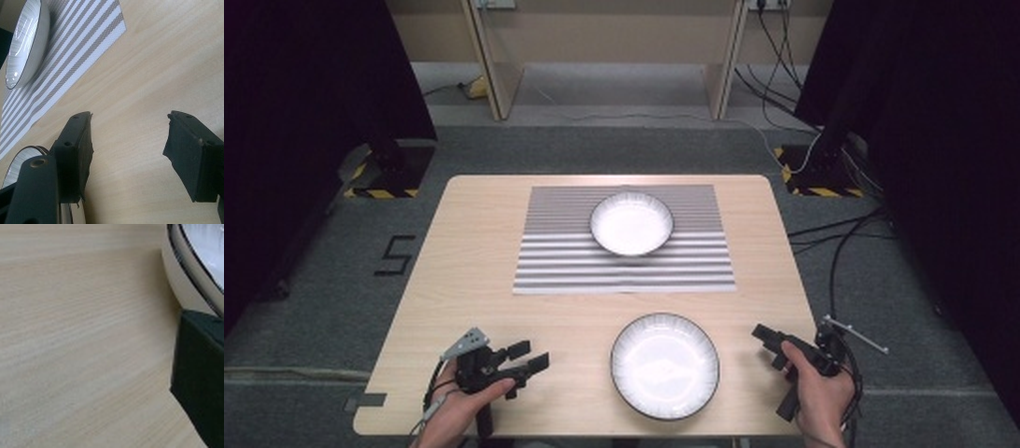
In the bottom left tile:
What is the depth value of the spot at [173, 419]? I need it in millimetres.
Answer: about 187 millimetres
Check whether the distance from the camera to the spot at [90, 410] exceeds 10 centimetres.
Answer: yes
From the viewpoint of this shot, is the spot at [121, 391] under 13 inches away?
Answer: yes
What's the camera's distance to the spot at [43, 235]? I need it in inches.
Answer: about 8.6 inches
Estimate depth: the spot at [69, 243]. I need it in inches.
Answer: about 9.1 inches
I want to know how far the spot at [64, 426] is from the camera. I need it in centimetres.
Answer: about 14.6 centimetres
